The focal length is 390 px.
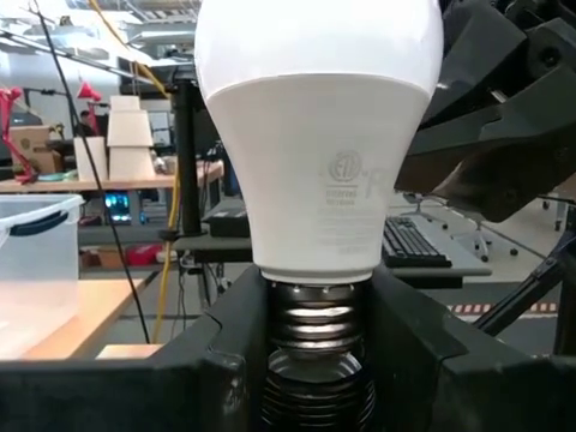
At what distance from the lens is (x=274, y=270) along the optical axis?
0.089m

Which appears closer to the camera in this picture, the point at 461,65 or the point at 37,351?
the point at 461,65

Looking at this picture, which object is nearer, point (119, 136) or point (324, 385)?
point (324, 385)

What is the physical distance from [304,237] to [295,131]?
23mm

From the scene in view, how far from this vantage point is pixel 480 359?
2.31 inches

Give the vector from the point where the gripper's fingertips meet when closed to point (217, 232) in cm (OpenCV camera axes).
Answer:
(-17.8, 1.9, 82.3)

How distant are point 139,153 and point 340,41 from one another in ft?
7.442

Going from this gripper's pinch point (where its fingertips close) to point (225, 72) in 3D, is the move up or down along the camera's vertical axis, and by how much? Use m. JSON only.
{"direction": "up", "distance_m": 0.049}

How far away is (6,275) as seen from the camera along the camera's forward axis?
25.46 inches

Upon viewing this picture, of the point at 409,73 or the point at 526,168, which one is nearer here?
the point at 409,73

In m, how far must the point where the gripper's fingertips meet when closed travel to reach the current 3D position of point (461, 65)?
0.075

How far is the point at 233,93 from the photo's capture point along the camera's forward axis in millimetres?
79

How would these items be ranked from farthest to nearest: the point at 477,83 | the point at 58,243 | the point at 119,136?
the point at 119,136, the point at 58,243, the point at 477,83

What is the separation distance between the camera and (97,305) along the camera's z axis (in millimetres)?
795

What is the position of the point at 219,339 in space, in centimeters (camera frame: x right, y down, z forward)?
(-1.2, 2.1, 6.5)

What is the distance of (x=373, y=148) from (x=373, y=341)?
0.043m

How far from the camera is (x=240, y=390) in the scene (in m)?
0.058

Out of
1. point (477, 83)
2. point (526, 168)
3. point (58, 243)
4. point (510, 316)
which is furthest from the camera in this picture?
point (58, 243)

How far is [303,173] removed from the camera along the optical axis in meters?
0.082

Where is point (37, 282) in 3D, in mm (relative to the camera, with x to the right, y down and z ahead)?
(-455, 121, 691)

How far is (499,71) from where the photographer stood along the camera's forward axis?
0.113 metres

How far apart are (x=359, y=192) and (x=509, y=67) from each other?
69 mm

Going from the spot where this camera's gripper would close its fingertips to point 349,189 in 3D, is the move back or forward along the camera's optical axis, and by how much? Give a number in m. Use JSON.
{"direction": "back", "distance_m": 0.026}

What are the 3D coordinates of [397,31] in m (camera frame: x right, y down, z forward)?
(0.020, -0.034, 0.073)

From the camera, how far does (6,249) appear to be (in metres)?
0.636

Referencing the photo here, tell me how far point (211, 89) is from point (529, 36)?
0.095 m

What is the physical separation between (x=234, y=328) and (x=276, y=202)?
2.9 centimetres
